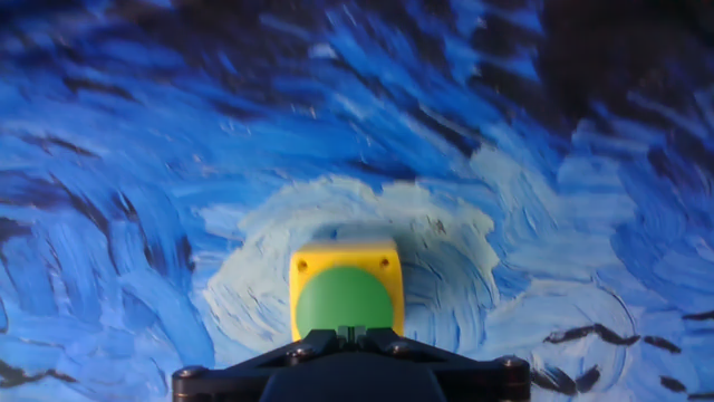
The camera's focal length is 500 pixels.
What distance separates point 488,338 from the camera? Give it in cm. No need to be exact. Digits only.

37

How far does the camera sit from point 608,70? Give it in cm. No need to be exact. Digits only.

35

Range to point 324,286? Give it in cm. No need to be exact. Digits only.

29

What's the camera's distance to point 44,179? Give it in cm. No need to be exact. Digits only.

38

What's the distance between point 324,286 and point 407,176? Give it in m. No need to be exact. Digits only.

0.12

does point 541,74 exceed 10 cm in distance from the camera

yes

